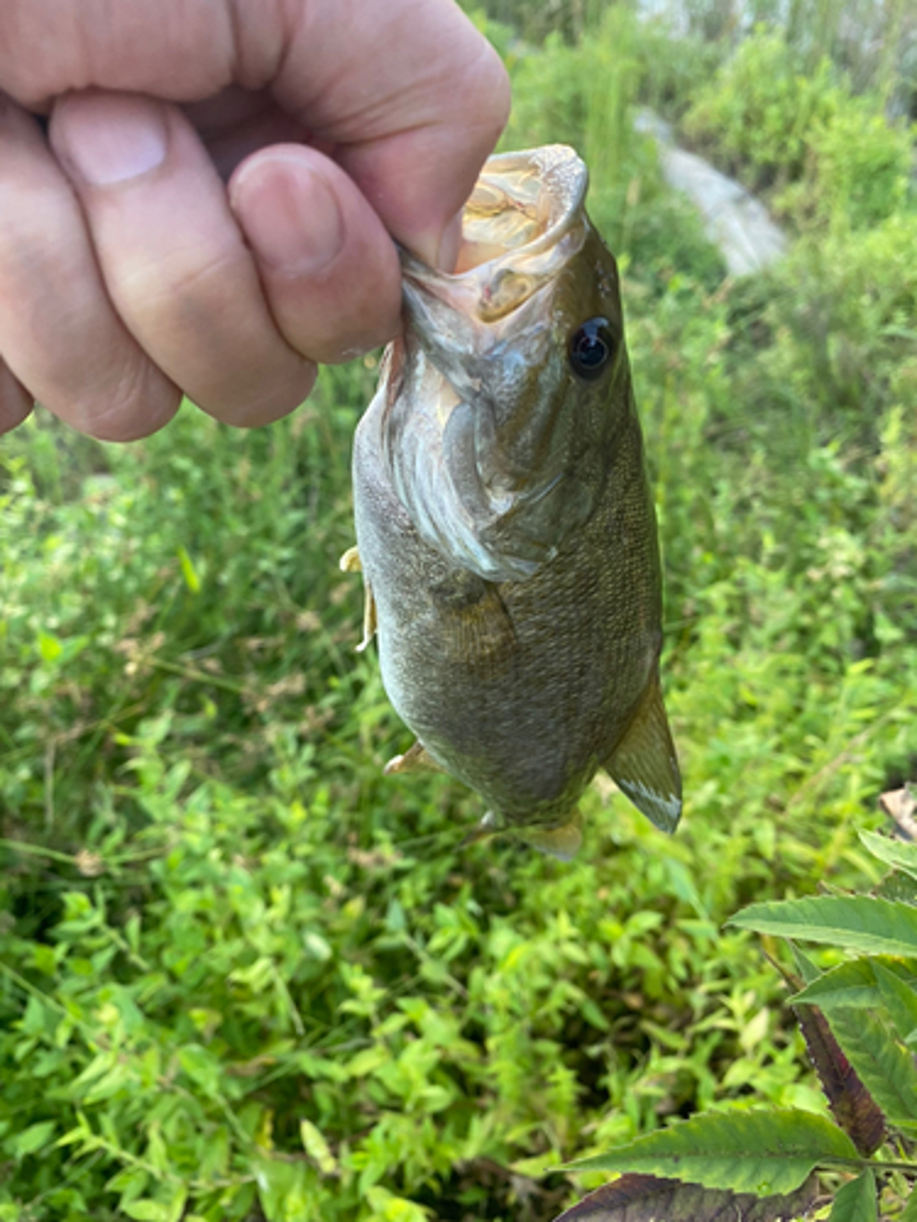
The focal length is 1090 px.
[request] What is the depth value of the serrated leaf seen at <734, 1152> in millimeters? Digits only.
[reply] 270
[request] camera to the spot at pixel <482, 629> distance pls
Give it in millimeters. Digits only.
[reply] 388
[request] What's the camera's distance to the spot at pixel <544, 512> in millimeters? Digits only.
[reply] 347
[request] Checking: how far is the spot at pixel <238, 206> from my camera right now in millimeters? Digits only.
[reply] 283
